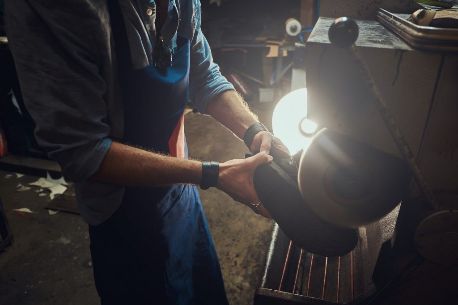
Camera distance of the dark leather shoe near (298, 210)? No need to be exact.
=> about 80cm
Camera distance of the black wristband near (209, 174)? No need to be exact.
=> about 93cm
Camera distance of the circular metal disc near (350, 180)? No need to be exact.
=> about 69cm
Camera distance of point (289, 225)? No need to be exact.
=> about 82cm
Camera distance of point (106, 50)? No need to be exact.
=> about 79cm
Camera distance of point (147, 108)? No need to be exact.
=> about 92cm
